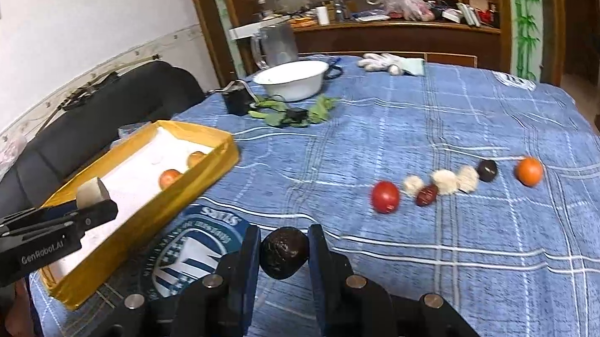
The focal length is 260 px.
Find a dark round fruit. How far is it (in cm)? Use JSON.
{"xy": [283, 250], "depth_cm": 10.8}
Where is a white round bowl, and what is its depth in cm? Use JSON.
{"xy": [297, 80], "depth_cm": 44.6}
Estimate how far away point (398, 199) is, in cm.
21.7
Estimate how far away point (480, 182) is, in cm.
22.0
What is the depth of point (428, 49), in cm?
73.8
